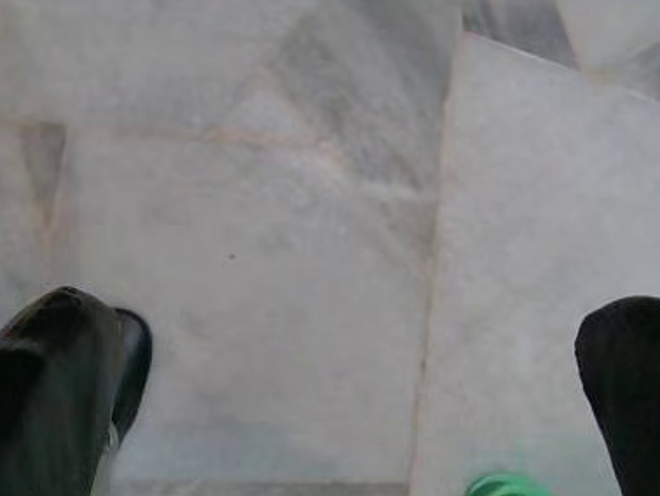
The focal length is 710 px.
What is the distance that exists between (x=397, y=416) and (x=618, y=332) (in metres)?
0.604

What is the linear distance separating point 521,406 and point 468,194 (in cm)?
21.6

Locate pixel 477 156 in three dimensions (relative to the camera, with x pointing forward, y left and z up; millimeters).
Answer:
(694, -141, 88)

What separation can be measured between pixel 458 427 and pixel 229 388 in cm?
22.7

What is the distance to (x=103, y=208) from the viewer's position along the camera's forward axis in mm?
619

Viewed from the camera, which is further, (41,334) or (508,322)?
(508,322)

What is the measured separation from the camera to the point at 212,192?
25.14 inches

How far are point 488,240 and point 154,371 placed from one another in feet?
1.117

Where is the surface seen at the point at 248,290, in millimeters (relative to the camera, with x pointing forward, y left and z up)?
(647, 75, -40)

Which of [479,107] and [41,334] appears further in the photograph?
[479,107]

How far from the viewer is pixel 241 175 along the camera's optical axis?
2.114 ft

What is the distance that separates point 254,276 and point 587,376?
0.554 meters

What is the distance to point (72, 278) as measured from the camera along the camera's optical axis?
61.5 cm

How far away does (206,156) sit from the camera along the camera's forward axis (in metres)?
0.637

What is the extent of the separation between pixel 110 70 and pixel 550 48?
420 millimetres

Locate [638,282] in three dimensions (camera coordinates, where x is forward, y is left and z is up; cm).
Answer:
(73.5, -31.3, -3.5)

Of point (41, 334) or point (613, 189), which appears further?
point (613, 189)

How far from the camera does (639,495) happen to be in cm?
8.8

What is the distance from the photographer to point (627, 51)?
729mm

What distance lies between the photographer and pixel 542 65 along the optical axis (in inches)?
27.86

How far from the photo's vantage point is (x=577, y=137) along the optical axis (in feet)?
2.353
